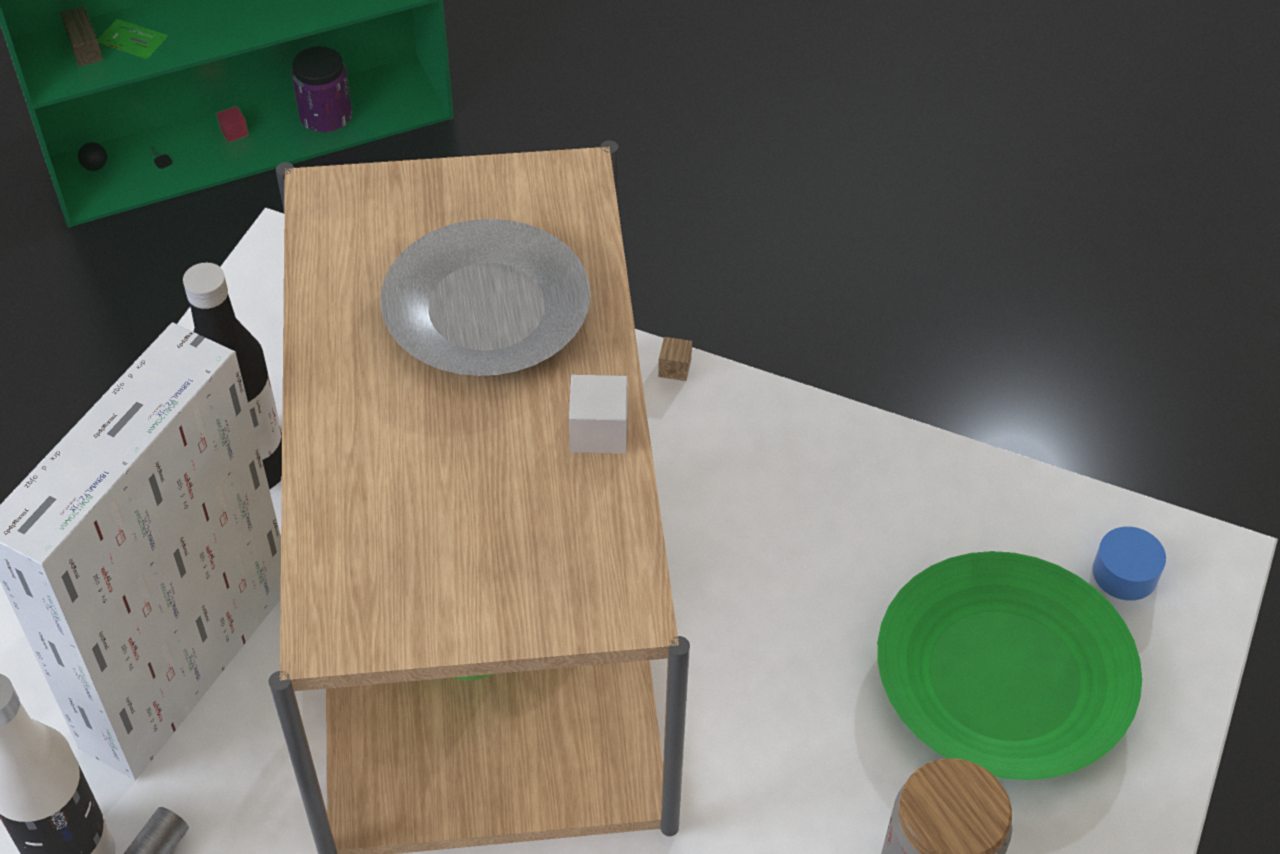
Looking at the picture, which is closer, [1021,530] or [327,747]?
[327,747]

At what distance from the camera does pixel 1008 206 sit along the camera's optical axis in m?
2.819

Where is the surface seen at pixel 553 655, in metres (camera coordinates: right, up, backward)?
(-0.053, -0.141, -1.163)

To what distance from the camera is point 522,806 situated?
136.3 centimetres

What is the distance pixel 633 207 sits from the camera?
2810 mm

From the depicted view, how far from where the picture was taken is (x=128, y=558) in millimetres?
1251

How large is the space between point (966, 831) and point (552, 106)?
190.2cm

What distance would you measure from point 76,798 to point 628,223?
1.664 metres

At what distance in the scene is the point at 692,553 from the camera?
4.976 ft

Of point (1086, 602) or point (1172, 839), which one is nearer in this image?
point (1172, 839)

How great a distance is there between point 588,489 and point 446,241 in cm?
23.5

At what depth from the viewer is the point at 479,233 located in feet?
4.472

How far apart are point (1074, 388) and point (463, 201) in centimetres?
141.4

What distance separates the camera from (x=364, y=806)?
4.468ft

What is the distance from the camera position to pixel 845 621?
4.852 feet

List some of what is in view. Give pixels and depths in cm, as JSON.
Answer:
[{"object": "cube", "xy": [675, 358], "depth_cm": 160.9}, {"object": "plate", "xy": [485, 297], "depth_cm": 133.8}]

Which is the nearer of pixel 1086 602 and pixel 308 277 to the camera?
pixel 308 277

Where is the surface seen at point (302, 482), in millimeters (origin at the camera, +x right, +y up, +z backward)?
(-222, -37, -1242)
